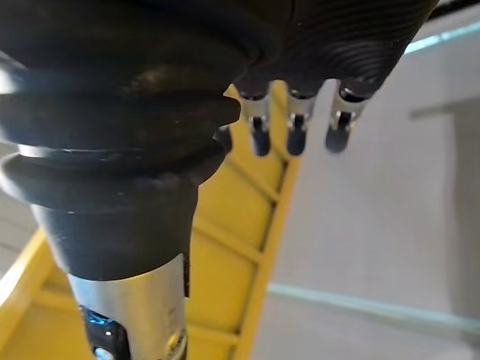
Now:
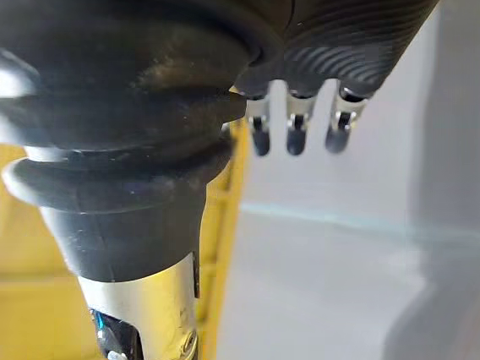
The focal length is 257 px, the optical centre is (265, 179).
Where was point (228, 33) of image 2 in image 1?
on the gripper
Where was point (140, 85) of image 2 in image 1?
on the gripper
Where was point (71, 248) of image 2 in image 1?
on the gripper
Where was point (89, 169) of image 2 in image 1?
on the gripper
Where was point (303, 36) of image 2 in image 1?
on the gripper
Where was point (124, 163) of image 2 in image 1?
on the gripper
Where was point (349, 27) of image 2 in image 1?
on the gripper
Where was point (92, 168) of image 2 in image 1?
on the gripper
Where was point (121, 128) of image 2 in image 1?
on the gripper
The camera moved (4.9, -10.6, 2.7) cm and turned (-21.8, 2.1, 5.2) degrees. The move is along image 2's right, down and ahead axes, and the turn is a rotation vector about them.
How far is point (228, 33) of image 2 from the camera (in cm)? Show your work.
Same point in image 1: it moves with the camera, so can't triangulate
Estimated depth ~ 5.2 cm
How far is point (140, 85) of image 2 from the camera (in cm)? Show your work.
Same point in image 1: it moves with the camera, so can't triangulate
Estimated depth ~ 4.9 cm
